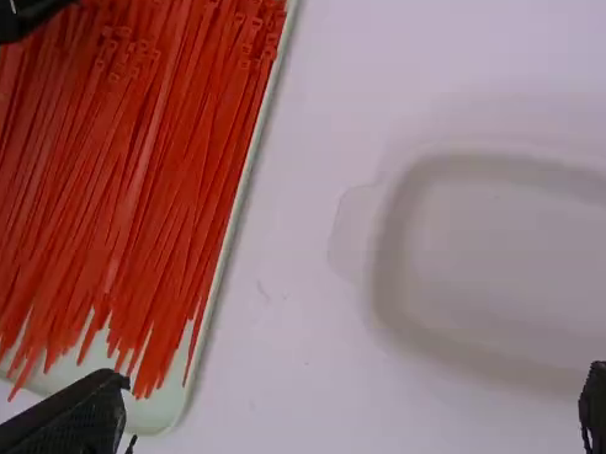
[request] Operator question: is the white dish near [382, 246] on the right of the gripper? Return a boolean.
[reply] true
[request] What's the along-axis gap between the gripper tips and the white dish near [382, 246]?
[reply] about 19.8cm
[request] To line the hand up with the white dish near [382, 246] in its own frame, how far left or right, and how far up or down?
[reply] 1.7cm to the right; 7.9cm down
